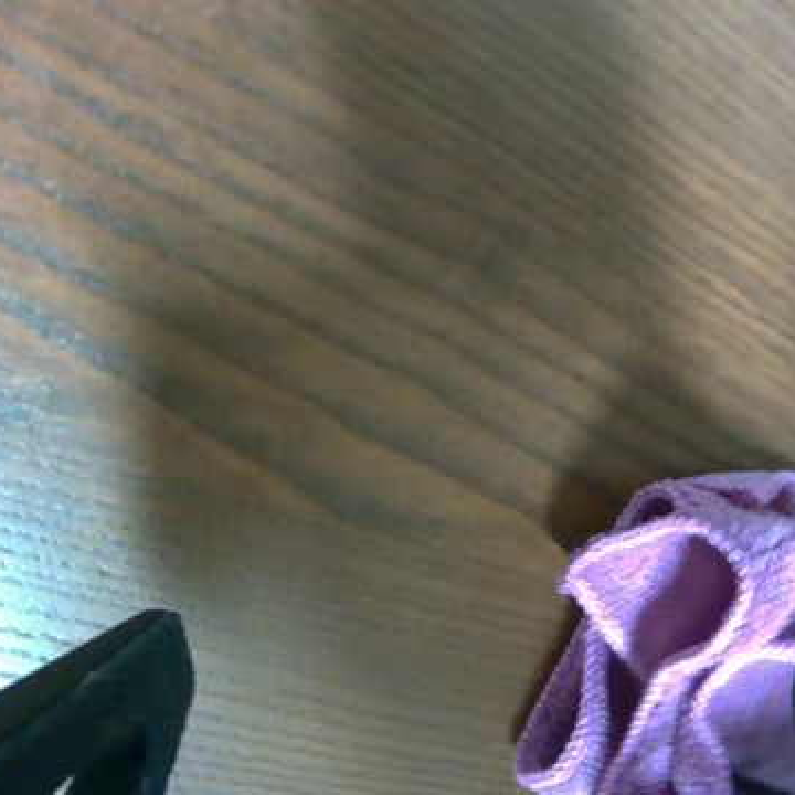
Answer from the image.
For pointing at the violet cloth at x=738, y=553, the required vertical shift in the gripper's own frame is down.
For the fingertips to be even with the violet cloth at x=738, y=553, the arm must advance 54 millimetres.
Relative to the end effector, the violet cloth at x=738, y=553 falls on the right.
